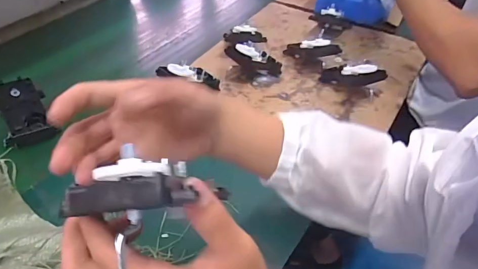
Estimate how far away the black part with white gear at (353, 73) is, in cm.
66.4
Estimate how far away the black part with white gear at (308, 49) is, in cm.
71.9
